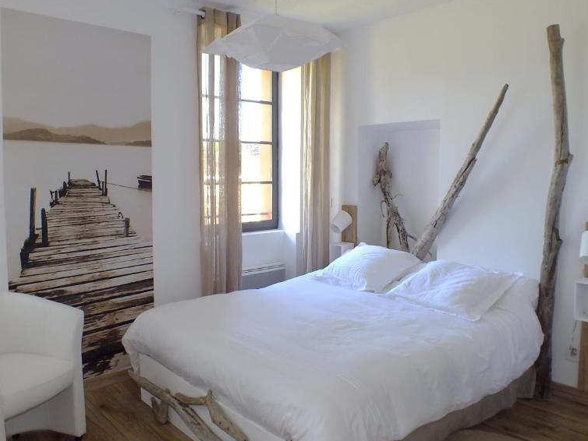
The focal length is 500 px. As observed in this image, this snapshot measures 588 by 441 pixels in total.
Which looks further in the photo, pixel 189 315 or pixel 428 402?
pixel 189 315

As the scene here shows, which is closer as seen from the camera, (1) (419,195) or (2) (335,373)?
(2) (335,373)

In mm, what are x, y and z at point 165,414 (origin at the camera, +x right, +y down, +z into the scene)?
(-701, 1055, 2706)

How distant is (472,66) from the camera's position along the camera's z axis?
3573mm

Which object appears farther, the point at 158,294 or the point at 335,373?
the point at 158,294

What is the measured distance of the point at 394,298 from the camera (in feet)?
10.8

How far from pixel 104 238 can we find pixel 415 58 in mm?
2683

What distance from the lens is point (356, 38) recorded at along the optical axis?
4306 millimetres

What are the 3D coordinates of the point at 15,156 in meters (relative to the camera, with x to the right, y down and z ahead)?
(-1.64, -0.38, 2.86)

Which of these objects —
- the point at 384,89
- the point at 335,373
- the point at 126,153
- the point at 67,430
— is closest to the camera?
the point at 335,373

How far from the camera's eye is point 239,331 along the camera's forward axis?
8.60 ft

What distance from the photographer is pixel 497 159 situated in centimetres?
350

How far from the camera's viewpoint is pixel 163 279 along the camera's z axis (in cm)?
360

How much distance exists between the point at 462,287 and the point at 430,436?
0.94 meters

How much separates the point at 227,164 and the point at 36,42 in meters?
1.51

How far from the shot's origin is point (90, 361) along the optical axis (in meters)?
3.26

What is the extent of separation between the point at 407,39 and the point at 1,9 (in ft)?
9.33

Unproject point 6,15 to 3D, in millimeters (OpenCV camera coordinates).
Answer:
(-1659, -1182, 2774)

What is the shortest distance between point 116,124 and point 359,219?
2197 mm

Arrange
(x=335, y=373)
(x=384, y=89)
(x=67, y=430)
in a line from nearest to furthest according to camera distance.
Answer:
(x=335, y=373) < (x=67, y=430) < (x=384, y=89)

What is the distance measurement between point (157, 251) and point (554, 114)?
276cm

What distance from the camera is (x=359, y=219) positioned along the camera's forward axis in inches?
174

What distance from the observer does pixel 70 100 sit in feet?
10.0
